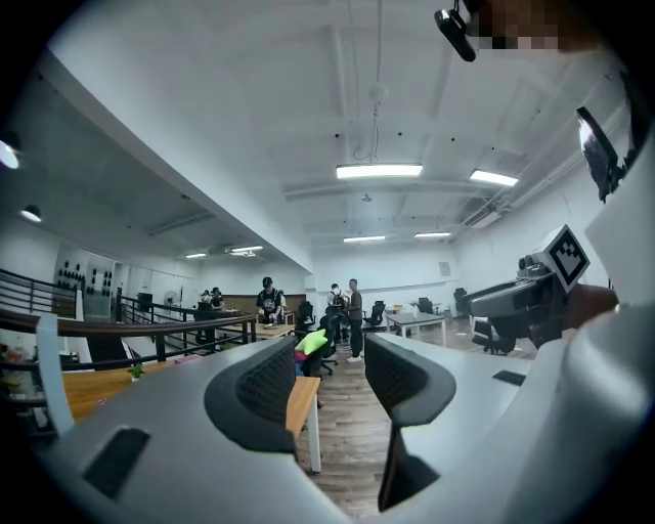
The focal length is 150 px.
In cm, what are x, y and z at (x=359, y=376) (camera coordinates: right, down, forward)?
(46.5, 175.2, 199.0)

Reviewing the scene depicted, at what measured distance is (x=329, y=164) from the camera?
103.51 inches

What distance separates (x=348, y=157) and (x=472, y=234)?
5.203m

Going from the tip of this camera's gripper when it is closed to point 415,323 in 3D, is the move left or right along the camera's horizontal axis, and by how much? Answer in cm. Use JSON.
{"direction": "right", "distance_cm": 129.8}

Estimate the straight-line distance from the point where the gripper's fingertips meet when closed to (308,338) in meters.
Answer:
1.519

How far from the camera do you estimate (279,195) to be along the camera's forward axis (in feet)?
9.927

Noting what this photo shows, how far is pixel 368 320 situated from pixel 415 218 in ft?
11.723

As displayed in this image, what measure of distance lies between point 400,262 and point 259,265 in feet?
17.336

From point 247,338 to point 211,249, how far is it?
4.597 meters

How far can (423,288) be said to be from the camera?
5026 millimetres

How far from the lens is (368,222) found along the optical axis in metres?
4.637

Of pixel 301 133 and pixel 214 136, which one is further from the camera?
pixel 301 133

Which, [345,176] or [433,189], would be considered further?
[433,189]

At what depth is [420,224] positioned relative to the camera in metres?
4.513

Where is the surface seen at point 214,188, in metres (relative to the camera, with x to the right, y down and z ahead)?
(-1.153, -0.722, 1.266)

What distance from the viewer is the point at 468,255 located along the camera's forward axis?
454.9 centimetres

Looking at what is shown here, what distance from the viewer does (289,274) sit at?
5.690 meters

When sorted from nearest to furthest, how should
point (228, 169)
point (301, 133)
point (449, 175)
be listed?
point (228, 169)
point (301, 133)
point (449, 175)

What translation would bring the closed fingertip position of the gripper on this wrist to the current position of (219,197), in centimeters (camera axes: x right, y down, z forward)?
(-114.4, -71.3, 123.4)

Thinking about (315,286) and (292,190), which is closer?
(292,190)

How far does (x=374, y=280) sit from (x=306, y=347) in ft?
14.115

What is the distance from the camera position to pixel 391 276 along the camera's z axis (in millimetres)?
5215

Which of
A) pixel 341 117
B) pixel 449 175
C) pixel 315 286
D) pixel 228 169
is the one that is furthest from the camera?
pixel 315 286

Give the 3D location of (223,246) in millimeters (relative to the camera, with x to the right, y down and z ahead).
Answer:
(-4018, -543, 5227)

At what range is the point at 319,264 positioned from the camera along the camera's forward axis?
5552 mm

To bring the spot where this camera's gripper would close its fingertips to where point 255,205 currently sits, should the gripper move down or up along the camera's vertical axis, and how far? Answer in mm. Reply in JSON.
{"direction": "up", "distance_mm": 870}

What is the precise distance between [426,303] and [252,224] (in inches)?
176.68
